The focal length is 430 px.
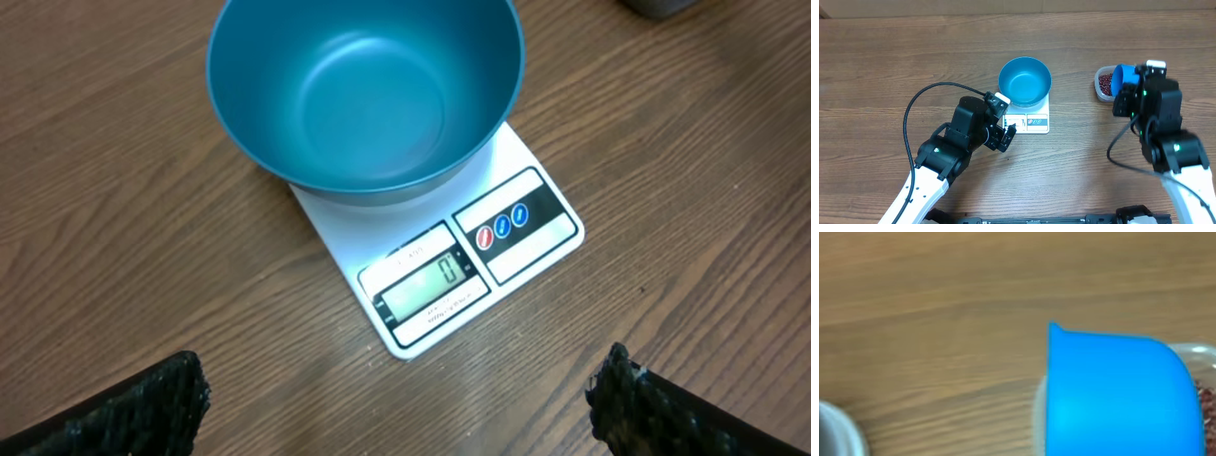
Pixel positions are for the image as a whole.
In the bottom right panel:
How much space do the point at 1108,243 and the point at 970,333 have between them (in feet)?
0.605

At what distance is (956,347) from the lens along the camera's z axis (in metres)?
0.431

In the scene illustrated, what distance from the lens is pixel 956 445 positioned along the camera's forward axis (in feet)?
1.228

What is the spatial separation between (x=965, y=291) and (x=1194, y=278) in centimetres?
24.1

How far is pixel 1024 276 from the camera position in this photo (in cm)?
46.8

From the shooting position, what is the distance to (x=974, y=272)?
481mm

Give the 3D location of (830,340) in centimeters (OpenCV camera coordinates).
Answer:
(-19.0, -0.2, 45.8)

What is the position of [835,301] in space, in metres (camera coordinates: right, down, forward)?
(-0.195, -0.045, 0.486)

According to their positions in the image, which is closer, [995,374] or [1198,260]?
[995,374]

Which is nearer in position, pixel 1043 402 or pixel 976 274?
pixel 1043 402

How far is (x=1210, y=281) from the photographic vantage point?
0.430m

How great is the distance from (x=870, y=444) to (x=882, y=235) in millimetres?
263

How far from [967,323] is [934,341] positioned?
38 millimetres

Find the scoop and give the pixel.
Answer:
(1116,453)

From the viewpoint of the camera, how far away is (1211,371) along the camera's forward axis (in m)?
0.315

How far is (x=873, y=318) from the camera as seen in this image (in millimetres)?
466

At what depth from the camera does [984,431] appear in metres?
0.378

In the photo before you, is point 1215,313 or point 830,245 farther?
point 830,245
